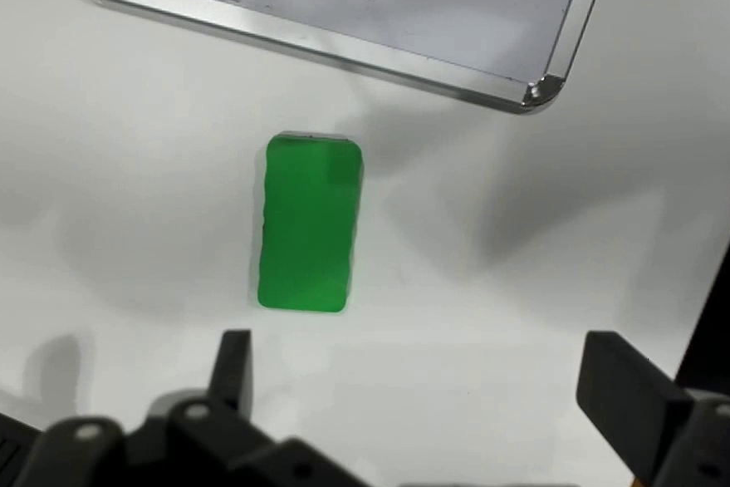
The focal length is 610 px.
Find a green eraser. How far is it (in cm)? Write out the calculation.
Location: (311, 164)
Endpoints: (303, 310), (316, 137)
Apparent size = √((316 - 303)² + (310 - 137)²) = 173 px
Physical size ≈ 10.4 cm
Depth = focal length × physical size / apparent size = 610 × 10.4 / 173 = 36.7 cm
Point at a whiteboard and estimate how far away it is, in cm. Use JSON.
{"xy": [477, 41], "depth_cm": 34.4}
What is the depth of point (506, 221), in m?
0.38
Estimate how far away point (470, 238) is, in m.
0.38
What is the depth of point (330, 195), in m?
0.36
